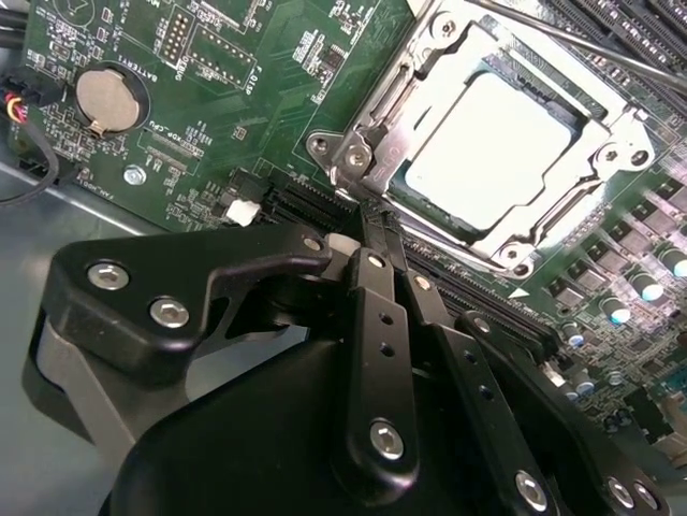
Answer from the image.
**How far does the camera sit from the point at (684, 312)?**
179mm.

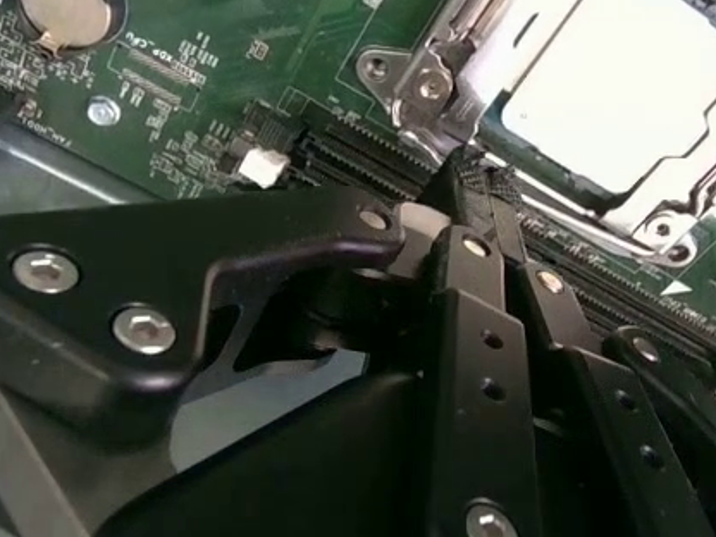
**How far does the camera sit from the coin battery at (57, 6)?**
154mm.

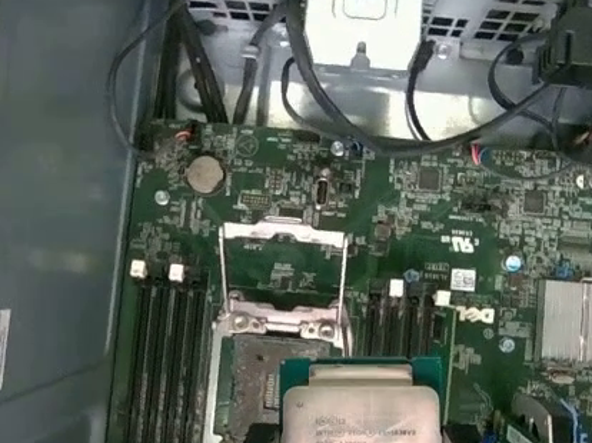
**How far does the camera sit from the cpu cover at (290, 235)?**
311mm.

